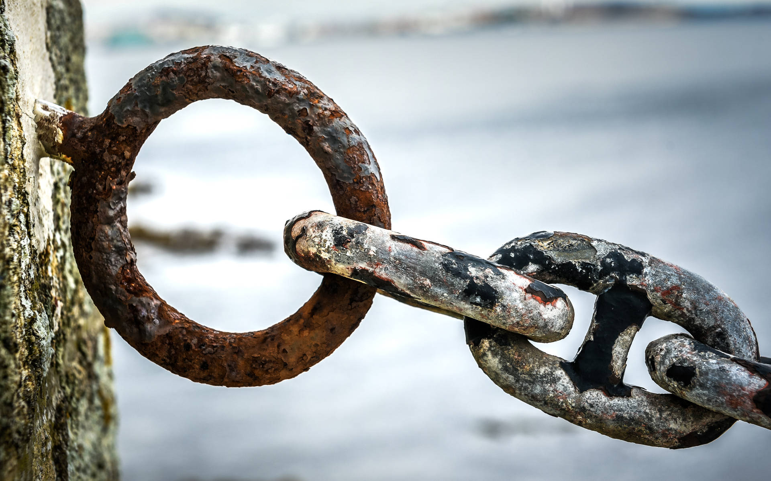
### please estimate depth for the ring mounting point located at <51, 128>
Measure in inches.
19 inches

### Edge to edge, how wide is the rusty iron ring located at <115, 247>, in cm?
19 centimetres

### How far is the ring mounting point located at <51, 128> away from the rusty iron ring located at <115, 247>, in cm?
8 centimetres

